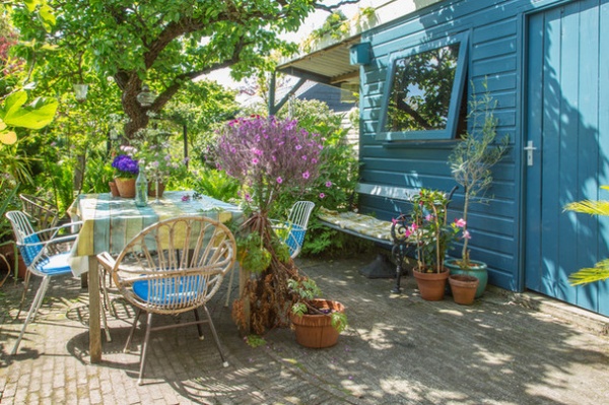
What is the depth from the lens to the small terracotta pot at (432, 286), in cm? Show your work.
Edges: (413, 274), (448, 274)
Real size across the line of sight ≈ 31.2 cm
Size in pixels = 448 - 413 = 35 px
Focal length ≈ 490 px
Distance from the camera = focal length · real size / size in pixels = 490 · 31.2 / 35 = 436.8 cm
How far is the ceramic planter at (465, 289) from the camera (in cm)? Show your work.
Edges: (463, 274), (463, 305)
Real size across the line of sight ≈ 26.0 cm
Size in pixels = 305 - 274 = 31 px
Distance from the camera = focal length · real size / size in pixels = 490 · 26.0 / 31 = 411.0 cm
